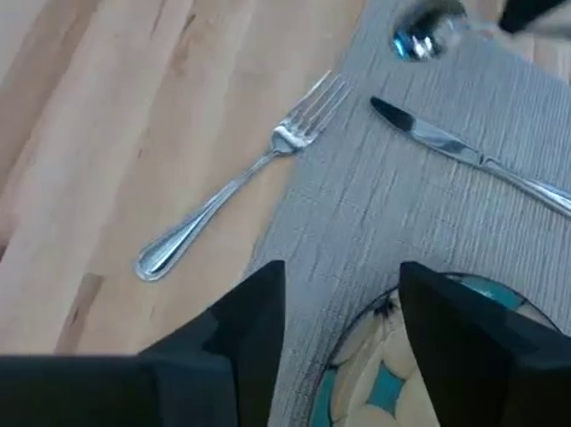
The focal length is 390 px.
What distance is the fork at <245, 174> from the robot's fingertips, in centimeters?
=> 18.3 centimetres
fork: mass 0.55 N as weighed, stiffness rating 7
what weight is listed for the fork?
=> the fork's listed weight is 0.55 N.
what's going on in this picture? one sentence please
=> a black gripper is over a wooden table with a fork, a grey placemat with a knife on it, a round teal and cream patterned item, and a spoon near the top edge.
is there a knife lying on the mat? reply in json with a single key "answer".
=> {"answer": "yes"}
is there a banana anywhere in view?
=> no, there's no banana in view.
